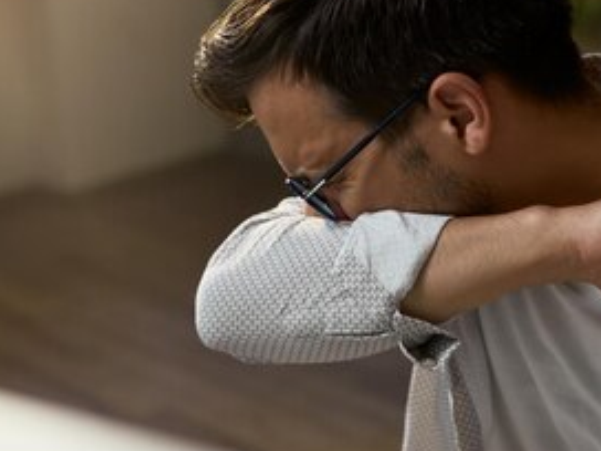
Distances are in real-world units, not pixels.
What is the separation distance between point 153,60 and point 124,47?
0.14 metres

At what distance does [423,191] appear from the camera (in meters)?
1.12

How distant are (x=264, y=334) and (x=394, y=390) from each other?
2.19m

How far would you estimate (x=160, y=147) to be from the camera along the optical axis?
5150 millimetres

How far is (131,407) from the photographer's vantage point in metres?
3.25

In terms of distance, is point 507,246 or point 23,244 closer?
point 507,246

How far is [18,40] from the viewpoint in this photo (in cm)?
486

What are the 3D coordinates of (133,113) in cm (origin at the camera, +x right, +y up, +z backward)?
(-60, 40, -505)

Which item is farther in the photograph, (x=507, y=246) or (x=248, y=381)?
(x=248, y=381)

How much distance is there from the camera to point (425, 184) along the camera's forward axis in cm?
112

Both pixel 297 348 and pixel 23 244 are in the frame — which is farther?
pixel 23 244

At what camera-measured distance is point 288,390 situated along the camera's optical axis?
330cm

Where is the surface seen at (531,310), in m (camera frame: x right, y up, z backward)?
(0.20, -0.07, -1.15)

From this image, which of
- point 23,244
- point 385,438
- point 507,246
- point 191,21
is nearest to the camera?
point 507,246

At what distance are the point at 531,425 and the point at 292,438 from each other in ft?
6.28

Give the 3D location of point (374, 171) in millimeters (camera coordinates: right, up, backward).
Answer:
(61, 44, -1122)

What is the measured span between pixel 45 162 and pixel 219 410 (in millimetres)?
1968

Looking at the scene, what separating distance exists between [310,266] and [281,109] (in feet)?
0.47

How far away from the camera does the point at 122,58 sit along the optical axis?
4998 mm

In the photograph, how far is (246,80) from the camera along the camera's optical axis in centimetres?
115

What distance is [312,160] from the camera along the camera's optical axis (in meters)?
1.15

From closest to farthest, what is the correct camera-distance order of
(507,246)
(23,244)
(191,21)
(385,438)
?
(507,246) < (385,438) < (23,244) < (191,21)

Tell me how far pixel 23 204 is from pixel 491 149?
3.82 metres
